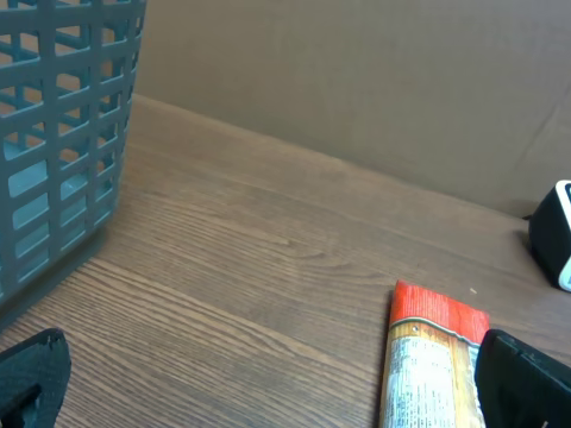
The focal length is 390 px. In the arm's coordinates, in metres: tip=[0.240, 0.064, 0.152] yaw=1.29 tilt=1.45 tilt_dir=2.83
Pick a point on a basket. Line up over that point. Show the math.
Basket: at (10, 70)
Where the gripper would land: below the image
Gap right in the image ≈ -0.121 m
Gap up in the image ≈ 0.119 m
Image right, in the arm's axes = (cos(yaw), sin(yaw)) = (cos(1.29), sin(1.29)) = (0.277, 0.961)
Image up, in the arm's axes = (-sin(yaw), cos(yaw)) = (-0.961, 0.277)
Move = gap right * image right + gap up * image up = -0.121 * (0.277, 0.961) + 0.119 * (-0.961, 0.277) = (-0.148, -0.083) m
Target = tip + move = (0.240, 0.064) + (-0.148, -0.083) = (0.092, -0.019) m
Distance to move = sqrt((-0.148)^2 + (-0.083)^2) = 0.170 m
Already lined up (within 0.02 m)? 0.170 >= 0.02, so no
